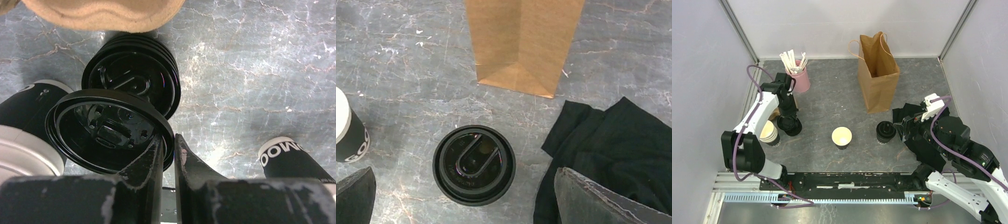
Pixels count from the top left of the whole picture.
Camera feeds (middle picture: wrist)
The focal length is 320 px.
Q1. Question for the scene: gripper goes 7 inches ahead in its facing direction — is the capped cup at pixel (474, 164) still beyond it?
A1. no

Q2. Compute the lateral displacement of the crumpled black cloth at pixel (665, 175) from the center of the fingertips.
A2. 9.0 inches right.

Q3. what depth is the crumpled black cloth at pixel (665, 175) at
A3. Around 14.2 inches.

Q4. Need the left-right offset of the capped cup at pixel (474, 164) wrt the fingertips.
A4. Approximately 0.3 inches right.

